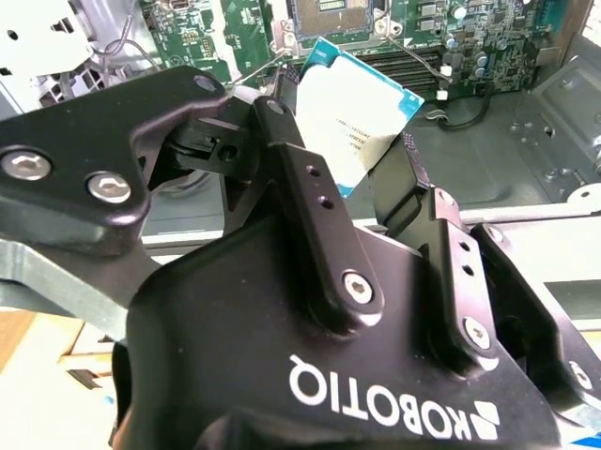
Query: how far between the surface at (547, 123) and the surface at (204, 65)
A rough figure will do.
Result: About 0.26 m
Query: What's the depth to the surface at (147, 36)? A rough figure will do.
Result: About 0.31 m
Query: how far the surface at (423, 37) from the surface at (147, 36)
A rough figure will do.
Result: About 0.22 m
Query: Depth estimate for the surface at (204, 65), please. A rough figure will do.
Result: About 0.31 m
